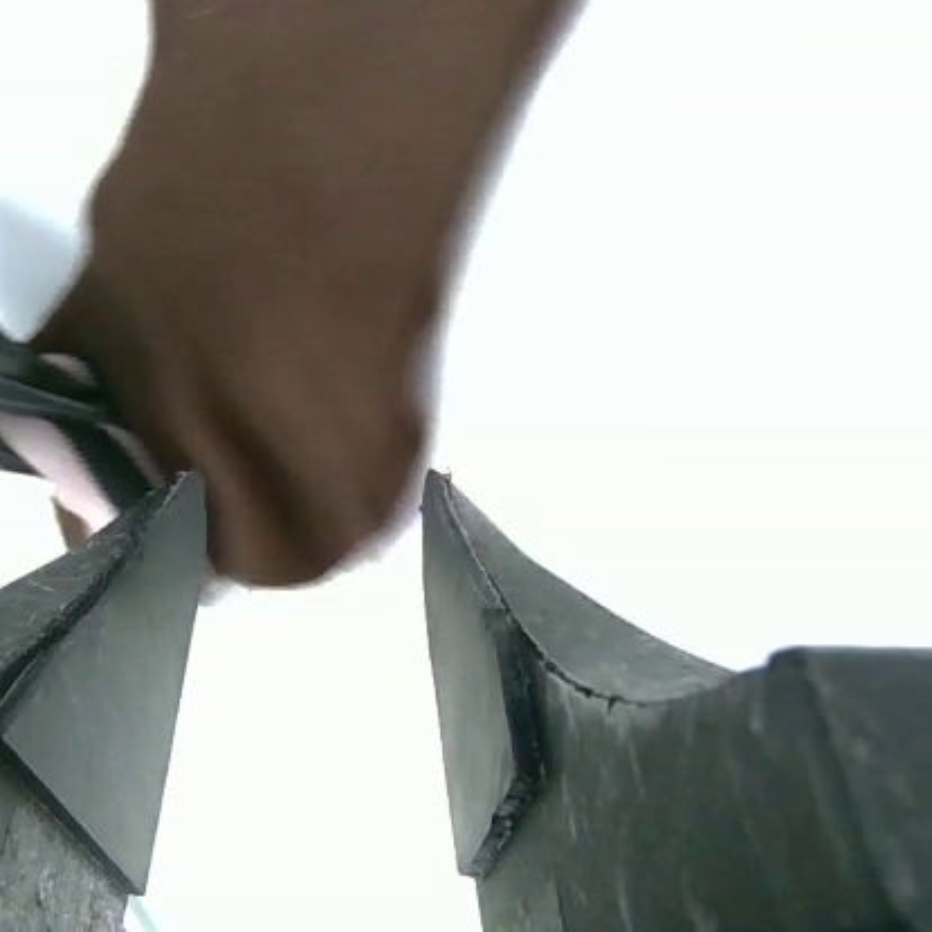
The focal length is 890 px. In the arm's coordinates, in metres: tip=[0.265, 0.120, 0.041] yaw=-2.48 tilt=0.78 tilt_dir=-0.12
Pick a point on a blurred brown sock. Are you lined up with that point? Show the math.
Blurred brown sock: pixel (302, 236)
Going straight down, the gripper lands at: (402, 441)
Error right in the picture ≈ -0.023 m
Error up in the picture ≈ 0.037 m
Picture right, in the arm's axes = (cos(yaw), sin(yaw)) = (cos(-2.48), sin(-2.48)) = (-0.789, -0.614)
Picture up, in the arm's axes = (-sin(yaw), cos(yaw)) = (0.614, -0.789)
Move = error right · picture right + error up · picture up = -0.023 · (-0.789, -0.614) + 0.037 · (0.614, -0.789) = (0.041, -0.015) m
New position = tip + move = (0.265, 0.120) + (0.041, -0.015) = (0.306, 0.105) m
Length of the move = √(0.041² + (-0.015)²) = 0.044 m
Lined up (within 0.02 m)? 0.044 ≥ 0.02, so no
